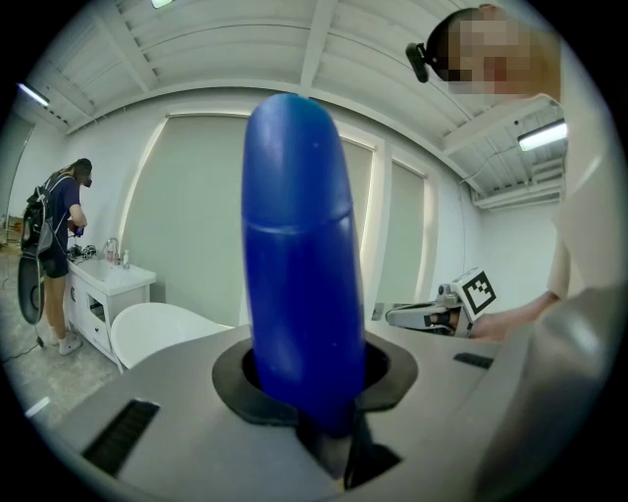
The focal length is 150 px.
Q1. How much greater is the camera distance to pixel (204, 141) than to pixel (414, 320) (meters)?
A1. approx. 0.883 m

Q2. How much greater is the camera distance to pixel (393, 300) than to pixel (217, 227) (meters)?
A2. approx. 0.419 m

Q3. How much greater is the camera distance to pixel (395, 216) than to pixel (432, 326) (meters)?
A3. approx. 1.405 m

